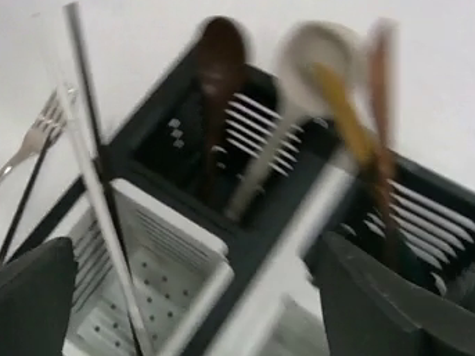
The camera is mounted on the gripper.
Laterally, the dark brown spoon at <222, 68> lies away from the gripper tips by 1.0 centimeters to the right.
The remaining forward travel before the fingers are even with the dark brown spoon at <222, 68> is 15.4 centimeters.
